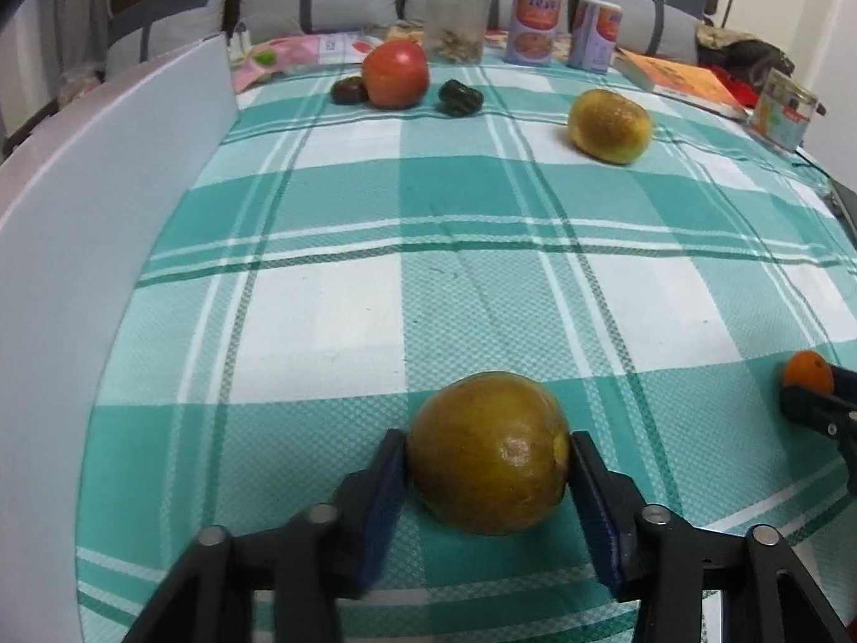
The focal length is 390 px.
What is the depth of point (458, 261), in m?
0.18
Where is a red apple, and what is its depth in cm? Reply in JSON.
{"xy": [396, 73], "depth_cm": 25.9}
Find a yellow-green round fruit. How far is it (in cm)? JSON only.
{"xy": [487, 444], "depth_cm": 9.0}
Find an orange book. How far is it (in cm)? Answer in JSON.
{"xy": [693, 85], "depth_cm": 45.6}
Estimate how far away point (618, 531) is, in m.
0.07
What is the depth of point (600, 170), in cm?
25.9
